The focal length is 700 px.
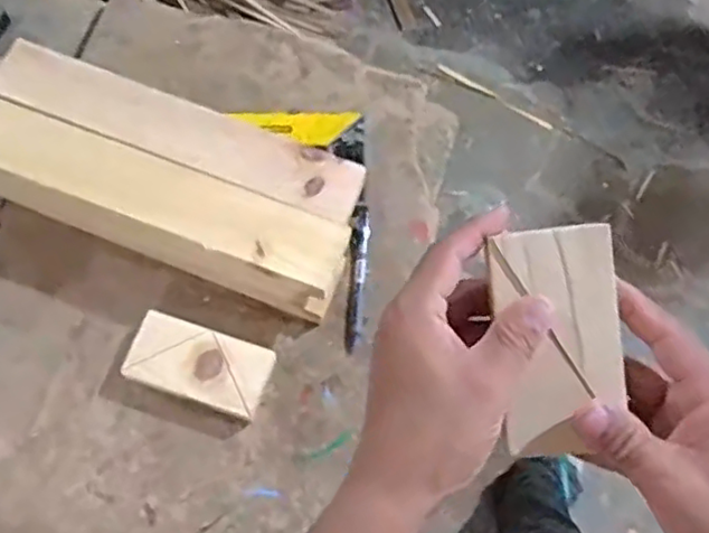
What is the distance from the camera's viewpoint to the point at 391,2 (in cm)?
180.7

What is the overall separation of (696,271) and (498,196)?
0.468 m

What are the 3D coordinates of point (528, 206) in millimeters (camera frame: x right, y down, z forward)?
(388, -134, 1569)

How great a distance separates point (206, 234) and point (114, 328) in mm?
141

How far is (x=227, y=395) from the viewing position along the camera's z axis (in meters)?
0.607

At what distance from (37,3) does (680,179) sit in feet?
4.432

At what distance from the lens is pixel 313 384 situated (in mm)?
645

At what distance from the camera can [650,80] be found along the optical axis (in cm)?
173.8

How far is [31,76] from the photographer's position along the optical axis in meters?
0.627

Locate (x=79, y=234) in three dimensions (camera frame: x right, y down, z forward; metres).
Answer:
(-0.265, -0.031, 0.678)

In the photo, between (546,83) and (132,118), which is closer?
(132,118)

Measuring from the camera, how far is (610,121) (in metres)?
1.727

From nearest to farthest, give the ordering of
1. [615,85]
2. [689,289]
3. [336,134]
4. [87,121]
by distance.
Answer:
[87,121]
[336,134]
[689,289]
[615,85]

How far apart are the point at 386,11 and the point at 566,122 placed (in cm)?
53.2

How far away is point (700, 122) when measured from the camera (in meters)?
1.712

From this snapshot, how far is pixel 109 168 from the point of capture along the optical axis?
0.602 meters

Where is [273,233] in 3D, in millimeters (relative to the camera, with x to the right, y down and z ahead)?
(-69, -28, 596)

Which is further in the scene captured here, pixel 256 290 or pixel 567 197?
pixel 567 197

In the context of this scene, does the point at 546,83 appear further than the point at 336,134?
Yes

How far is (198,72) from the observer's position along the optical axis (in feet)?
2.459

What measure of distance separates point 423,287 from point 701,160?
157.2cm

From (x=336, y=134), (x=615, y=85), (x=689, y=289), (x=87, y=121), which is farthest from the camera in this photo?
(x=615, y=85)

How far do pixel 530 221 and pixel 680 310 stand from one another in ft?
1.326
